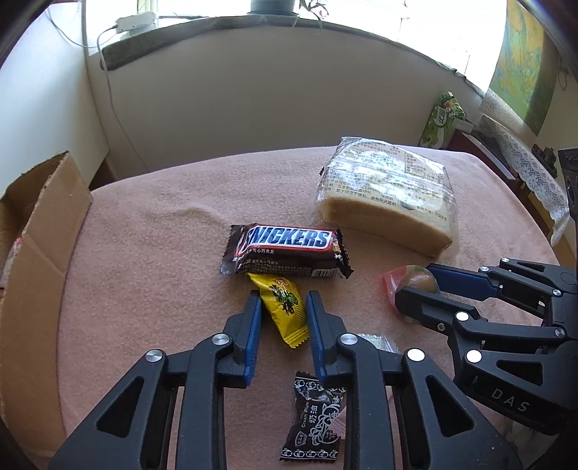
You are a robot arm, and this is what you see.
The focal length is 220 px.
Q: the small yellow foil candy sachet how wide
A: 1.9 cm.
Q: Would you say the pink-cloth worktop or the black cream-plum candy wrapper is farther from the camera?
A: The pink-cloth worktop.
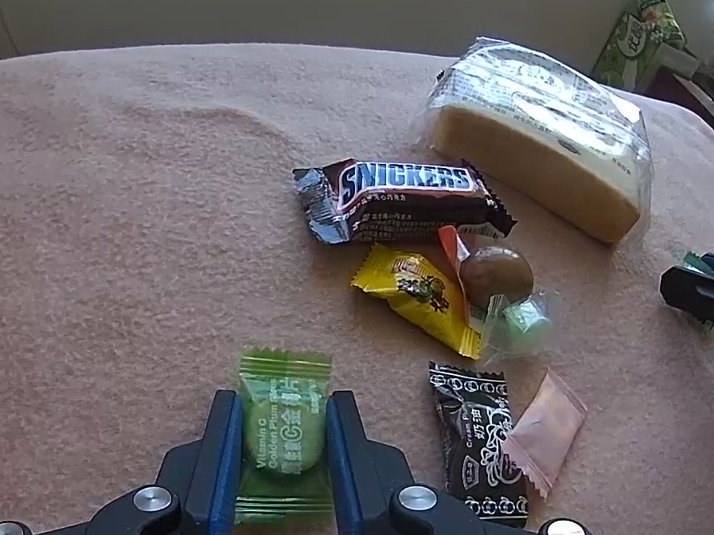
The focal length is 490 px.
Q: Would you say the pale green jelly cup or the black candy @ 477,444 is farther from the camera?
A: The pale green jelly cup.
